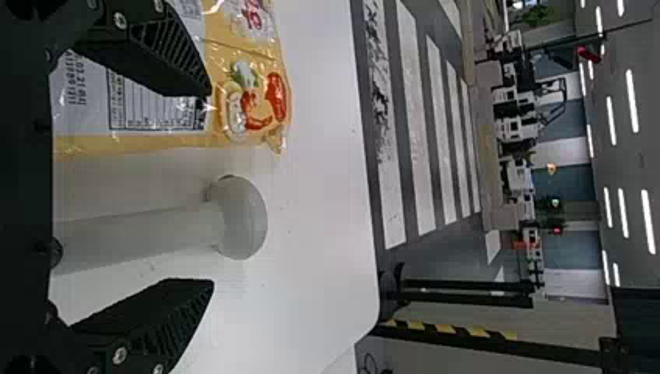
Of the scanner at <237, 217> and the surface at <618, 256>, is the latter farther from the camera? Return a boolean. true
